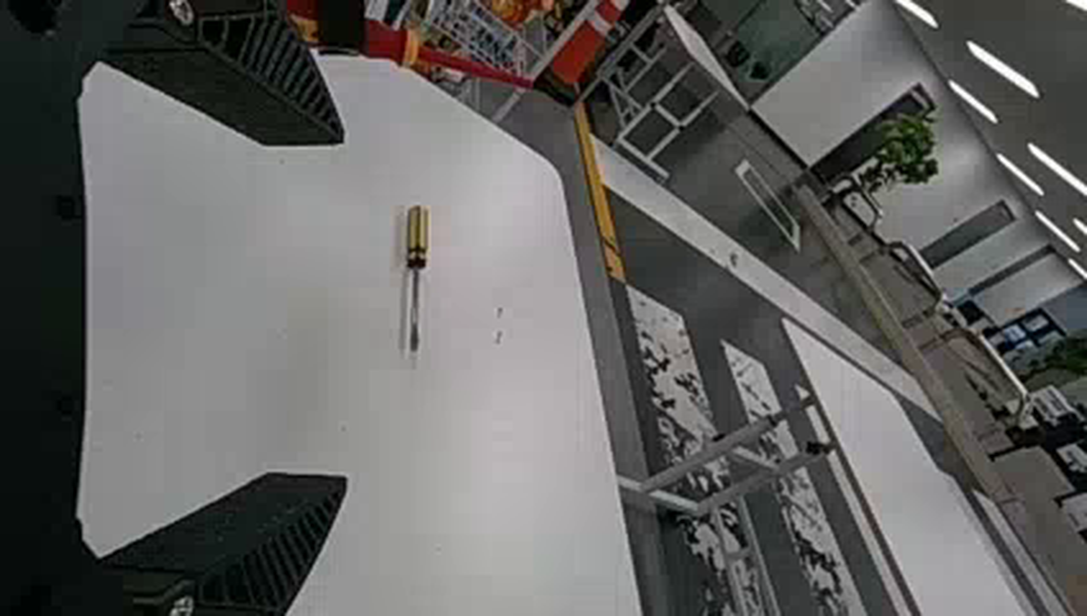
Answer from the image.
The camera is 0.35 m above the table.
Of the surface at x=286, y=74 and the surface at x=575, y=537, the surface at x=286, y=74 is higher.
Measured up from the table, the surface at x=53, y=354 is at 0.26 m.
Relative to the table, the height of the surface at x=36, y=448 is 0.25 m.
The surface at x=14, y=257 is 0.27 m above the table.
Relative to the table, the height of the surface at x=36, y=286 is 0.27 m.
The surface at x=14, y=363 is 0.26 m above the table.
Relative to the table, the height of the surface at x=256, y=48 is 0.27 m.
